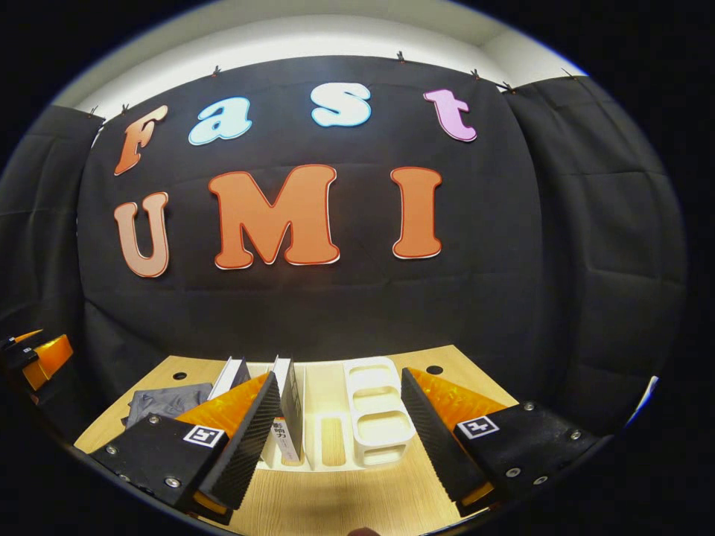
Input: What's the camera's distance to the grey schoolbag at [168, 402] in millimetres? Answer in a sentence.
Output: Relative to the camera, the grey schoolbag at [168, 402] sits at a depth of 399 millimetres.
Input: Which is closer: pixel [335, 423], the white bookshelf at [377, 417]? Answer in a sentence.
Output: Depth-wise, of pixel [335, 423] and the white bookshelf at [377, 417], the nearer is the white bookshelf at [377, 417].
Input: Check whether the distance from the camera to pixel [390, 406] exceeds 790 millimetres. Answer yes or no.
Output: no
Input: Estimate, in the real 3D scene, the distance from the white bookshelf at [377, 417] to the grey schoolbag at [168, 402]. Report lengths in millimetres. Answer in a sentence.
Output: In the real scene, the white bookshelf at [377, 417] and the grey schoolbag at [168, 402] are separated by 574 millimetres, point to point.
